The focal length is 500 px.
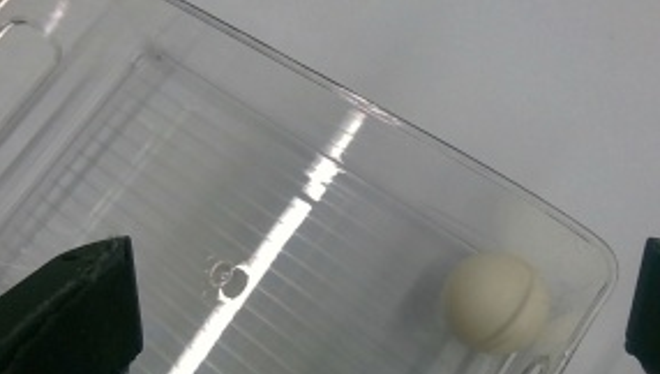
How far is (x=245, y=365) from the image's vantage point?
0.752 ft

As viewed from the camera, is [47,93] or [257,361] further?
[47,93]

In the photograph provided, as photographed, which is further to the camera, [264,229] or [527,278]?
[264,229]

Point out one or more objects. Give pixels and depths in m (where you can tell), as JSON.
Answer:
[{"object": "small cream ball", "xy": [492, 301], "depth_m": 0.178}, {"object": "clear plastic tray", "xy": [335, 153]}]

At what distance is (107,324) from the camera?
0.075m

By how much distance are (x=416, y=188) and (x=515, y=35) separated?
98 mm

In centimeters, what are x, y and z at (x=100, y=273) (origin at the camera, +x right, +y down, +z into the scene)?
(-3.4, 1.3, 7.4)

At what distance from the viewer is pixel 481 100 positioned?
25.5cm

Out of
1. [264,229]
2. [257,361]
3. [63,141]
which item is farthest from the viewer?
[63,141]

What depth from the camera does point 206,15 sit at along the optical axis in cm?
30.3

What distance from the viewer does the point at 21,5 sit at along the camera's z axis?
0.334m

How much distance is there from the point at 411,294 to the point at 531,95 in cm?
11.6

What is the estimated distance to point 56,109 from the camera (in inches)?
11.84

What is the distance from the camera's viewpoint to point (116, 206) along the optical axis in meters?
0.270

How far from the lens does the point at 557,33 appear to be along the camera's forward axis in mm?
260

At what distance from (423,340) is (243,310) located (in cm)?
8.6

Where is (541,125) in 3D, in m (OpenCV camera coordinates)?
(0.103, -0.030, 0.245)

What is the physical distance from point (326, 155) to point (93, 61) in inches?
6.29
